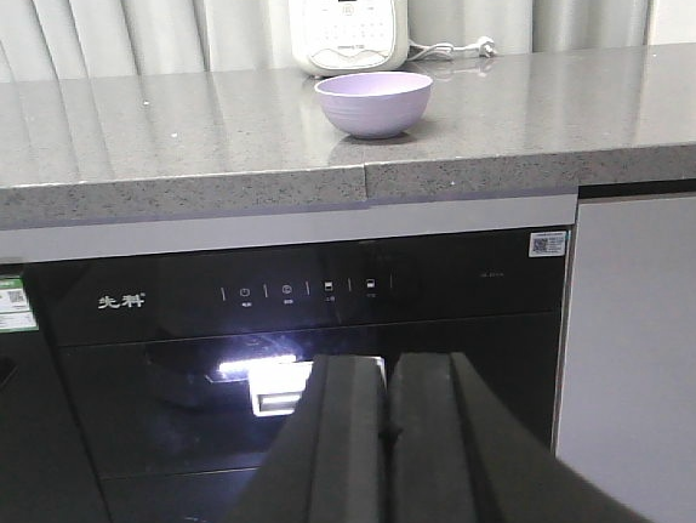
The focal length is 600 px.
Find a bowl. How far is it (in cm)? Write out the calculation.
Position in the image: (372, 106)
Endpoints: (321, 105), (426, 105)
Apparent span = 426 - 321 = 105 px
Actual span ≈ 11.5 cm
Distance from the camera = focal length · actual span / apparent span = 600 · 11.5 / 105 = 65.7 cm
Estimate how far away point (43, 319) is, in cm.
67.4
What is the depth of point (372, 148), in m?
0.654
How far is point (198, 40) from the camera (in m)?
1.178
